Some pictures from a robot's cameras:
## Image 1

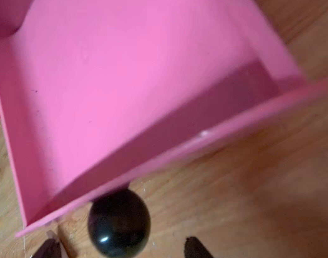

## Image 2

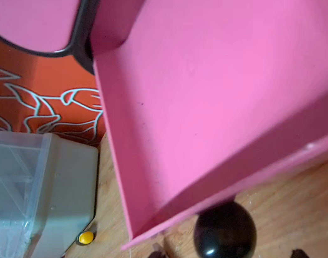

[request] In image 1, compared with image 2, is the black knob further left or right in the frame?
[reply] Left.
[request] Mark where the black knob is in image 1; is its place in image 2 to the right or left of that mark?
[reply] Right.
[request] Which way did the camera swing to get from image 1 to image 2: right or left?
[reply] Left.
